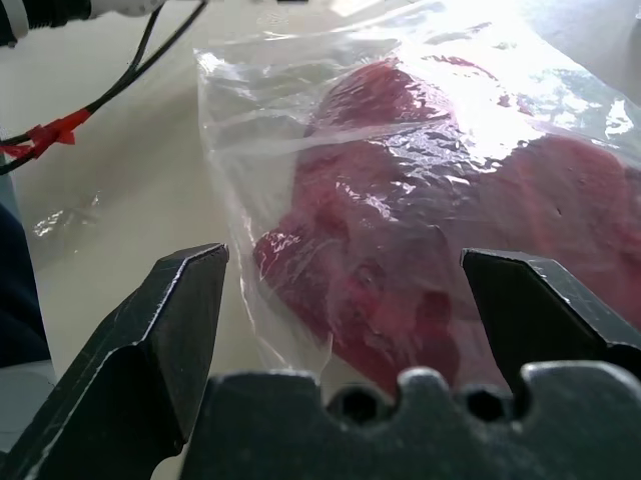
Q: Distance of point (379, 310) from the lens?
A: Its depth is about 12.1 centimetres.
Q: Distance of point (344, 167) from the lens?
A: Its depth is about 15.1 centimetres.
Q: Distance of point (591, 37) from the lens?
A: Its depth is about 25.7 centimetres.
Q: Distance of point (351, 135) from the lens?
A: Its depth is about 16.2 centimetres.
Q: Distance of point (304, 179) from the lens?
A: Its depth is about 16.2 centimetres.
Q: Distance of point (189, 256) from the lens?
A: Its depth is about 8.0 centimetres.
